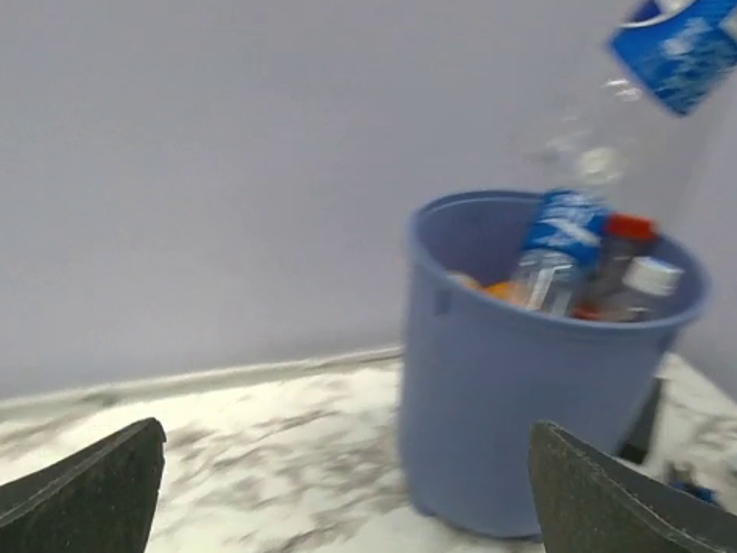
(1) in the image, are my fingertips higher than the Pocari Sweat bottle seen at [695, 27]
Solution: no
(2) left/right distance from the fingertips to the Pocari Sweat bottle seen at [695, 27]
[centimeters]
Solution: right: 16.1
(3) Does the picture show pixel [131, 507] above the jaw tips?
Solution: no
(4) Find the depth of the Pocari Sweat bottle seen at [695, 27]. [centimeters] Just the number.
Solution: 28.7
